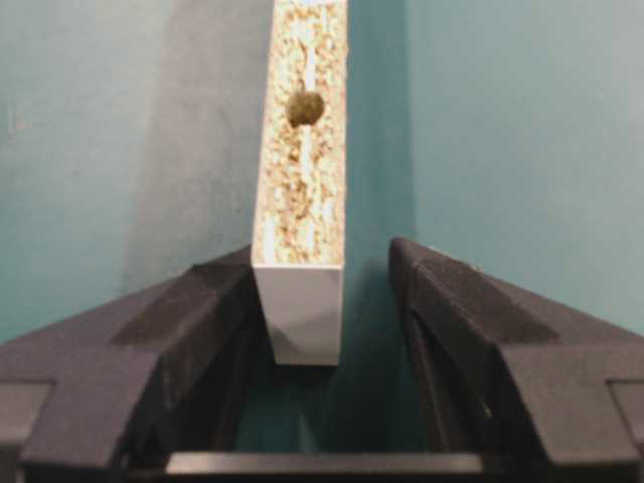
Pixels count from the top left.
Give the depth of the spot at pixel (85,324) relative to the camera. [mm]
90 mm
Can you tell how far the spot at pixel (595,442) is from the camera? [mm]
67 mm
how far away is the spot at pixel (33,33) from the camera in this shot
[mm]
182 mm
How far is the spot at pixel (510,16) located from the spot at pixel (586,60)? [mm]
25 mm
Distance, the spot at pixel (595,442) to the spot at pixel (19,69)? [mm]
170 mm
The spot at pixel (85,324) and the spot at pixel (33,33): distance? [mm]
126 mm
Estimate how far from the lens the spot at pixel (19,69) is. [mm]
177 mm
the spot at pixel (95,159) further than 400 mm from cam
no
